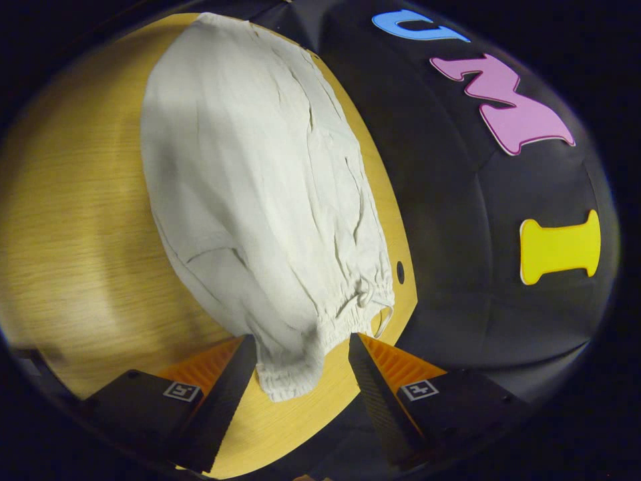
The spot at pixel column 131, row 202 is at a depth of 8.5 centimeters.
The spot at pixel column 214, row 280 is at a depth of 11.9 centimeters.
The spot at pixel column 334, row 280 is at a depth of 22.1 centimeters.
The spot at pixel column 220, row 300 is at a depth of 12.0 centimeters.
The spot at pixel column 128, row 266 is at a depth of 7.9 centimeters.
The spot at pixel column 298, row 357 is at a depth of 15.0 centimeters.
The spot at pixel column 131, row 202 and the spot at pixel column 128, row 266 sit about 4.2 centimeters from each other.
